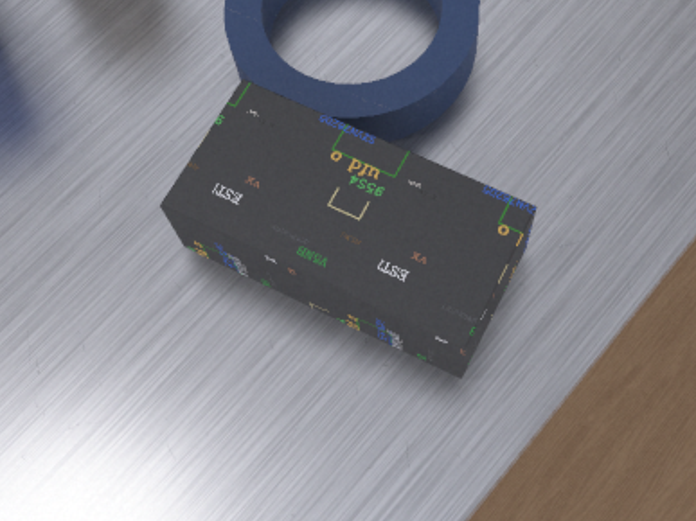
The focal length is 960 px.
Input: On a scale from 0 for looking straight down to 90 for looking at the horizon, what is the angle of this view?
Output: 23°
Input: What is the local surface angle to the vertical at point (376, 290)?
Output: 90°
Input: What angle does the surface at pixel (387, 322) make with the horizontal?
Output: 89°
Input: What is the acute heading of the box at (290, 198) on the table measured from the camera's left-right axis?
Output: 28°
